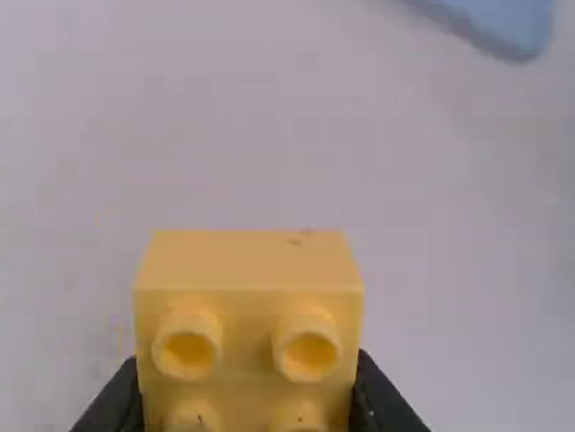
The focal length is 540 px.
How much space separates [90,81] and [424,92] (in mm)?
246

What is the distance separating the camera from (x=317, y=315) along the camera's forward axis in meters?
0.078

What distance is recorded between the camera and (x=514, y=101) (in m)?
0.445

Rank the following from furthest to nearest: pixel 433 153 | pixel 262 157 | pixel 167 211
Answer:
pixel 433 153 → pixel 262 157 → pixel 167 211

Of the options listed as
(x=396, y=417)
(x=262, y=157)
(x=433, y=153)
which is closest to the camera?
(x=396, y=417)

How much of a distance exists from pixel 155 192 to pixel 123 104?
63 mm

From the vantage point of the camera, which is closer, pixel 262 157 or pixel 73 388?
pixel 73 388

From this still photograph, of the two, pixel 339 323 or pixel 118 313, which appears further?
pixel 118 313

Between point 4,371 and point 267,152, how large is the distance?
0.617 feet

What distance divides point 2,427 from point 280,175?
0.644 ft

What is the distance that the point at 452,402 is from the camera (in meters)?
0.296

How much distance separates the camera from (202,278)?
0.079 metres

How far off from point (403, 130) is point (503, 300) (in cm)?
13.0

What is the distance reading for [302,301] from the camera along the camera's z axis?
3.10 inches

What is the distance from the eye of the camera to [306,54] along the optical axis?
1.281 feet

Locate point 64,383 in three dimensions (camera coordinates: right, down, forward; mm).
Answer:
(-99, 75, 233)

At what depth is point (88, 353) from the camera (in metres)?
0.242

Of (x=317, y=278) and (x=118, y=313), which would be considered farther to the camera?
(x=118, y=313)

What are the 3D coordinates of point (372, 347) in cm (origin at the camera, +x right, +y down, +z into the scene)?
(4.5, 7.0, 29.5)

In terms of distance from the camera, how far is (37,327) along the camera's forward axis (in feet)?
0.785

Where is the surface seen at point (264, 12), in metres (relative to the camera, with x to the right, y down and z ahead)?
(-0.018, -0.154, 0.397)

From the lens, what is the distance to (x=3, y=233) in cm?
25.3

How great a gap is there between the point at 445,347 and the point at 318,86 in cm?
19.0
